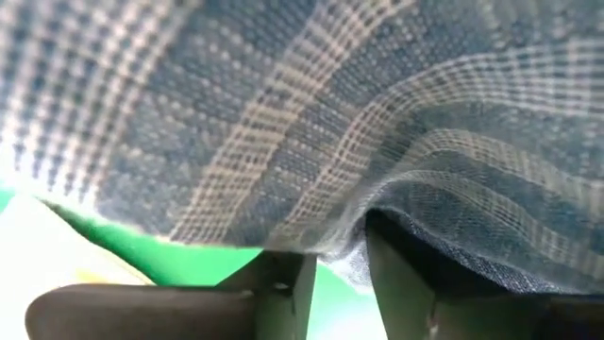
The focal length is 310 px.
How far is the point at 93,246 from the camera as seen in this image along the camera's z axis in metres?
0.119

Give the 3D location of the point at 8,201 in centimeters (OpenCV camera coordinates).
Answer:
(-10.9, 1.1, 11.2)

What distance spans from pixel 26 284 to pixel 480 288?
0.157 m

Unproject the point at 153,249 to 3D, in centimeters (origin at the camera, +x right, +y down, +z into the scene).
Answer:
(-6.2, 3.1, 12.4)

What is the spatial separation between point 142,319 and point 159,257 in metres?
0.099

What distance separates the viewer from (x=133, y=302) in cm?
3.5

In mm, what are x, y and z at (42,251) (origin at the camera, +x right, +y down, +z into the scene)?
(-101, 30, 116)

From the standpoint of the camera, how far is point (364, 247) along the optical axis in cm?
11.2

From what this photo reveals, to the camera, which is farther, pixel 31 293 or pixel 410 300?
pixel 31 293

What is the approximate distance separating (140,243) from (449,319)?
116mm

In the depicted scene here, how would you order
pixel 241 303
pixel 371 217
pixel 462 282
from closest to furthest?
pixel 241 303, pixel 462 282, pixel 371 217

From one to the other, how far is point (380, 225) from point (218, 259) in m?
0.072

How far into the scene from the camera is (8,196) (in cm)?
11.1

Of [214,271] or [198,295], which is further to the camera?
[214,271]

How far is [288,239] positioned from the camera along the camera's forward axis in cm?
7.2

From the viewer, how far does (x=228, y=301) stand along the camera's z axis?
0.114 feet

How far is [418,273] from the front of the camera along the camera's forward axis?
0.063 m

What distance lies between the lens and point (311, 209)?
0.231 feet

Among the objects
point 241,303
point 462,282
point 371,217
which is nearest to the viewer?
point 241,303

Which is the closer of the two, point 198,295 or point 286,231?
point 198,295

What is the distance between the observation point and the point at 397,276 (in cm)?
7.3

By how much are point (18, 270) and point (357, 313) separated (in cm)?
13.9

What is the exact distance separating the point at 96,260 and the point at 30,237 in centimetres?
2.4
